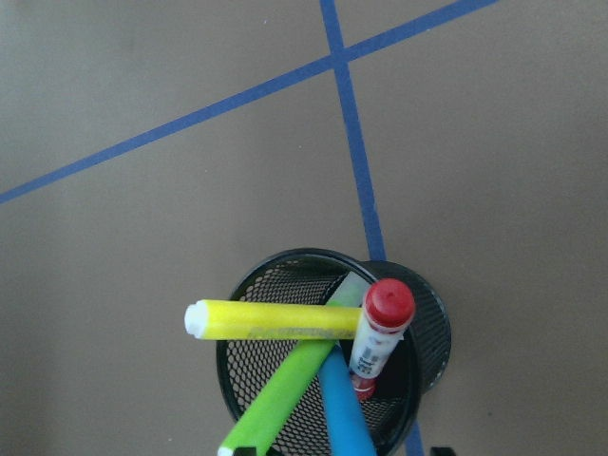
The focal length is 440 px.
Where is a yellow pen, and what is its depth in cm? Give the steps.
Pixel: (272, 321)
Edge pixels: (272, 339), (274, 303)
Size in the image = √((274 − 272)² + (339 − 303)²) = 36 px
True size ≈ 1.3 cm
Depth = focal length × true size ÷ size in the image = 440 × 1.3 ÷ 36 = 15.9 cm
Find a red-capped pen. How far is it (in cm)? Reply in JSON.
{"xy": [380, 328], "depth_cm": 15.1}
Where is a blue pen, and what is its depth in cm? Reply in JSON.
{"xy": [345, 410], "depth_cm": 15.3}
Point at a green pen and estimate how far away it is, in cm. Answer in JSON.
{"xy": [284, 394], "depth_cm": 16.0}
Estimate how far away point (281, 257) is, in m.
0.214
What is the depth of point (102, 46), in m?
0.392
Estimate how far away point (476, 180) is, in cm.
24.4
